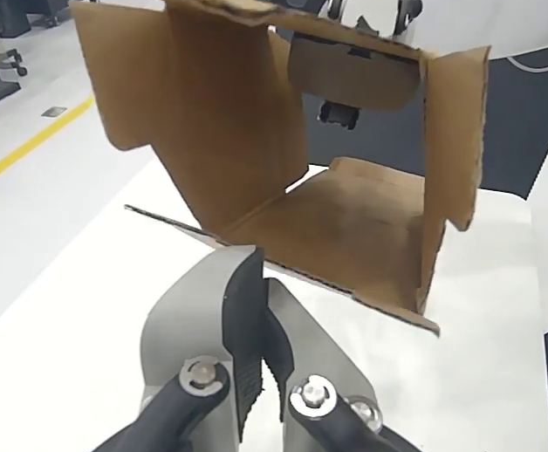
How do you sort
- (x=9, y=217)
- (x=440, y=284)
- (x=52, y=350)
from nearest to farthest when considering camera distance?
1. (x=52, y=350)
2. (x=440, y=284)
3. (x=9, y=217)

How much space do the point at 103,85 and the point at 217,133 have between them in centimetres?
5.0

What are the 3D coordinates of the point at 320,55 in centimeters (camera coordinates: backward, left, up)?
(-17.9, -1.9, 6.8)

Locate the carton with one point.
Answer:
(342, 232)

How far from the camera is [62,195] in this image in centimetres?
184.0

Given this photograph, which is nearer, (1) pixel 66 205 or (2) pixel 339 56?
(2) pixel 339 56

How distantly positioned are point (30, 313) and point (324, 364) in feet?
1.636

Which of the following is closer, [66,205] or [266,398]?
[266,398]

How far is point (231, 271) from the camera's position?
0.367 ft

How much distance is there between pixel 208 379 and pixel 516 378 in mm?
407

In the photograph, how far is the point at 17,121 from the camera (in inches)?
95.44

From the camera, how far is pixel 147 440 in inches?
2.88

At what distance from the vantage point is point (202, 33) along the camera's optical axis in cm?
14.6

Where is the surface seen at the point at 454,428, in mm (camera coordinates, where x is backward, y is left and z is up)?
(-354, -162, -179)

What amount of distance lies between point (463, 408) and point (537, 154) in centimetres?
96.4

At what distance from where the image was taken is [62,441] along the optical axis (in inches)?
14.13

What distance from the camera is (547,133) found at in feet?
3.531

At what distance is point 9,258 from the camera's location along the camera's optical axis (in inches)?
60.41
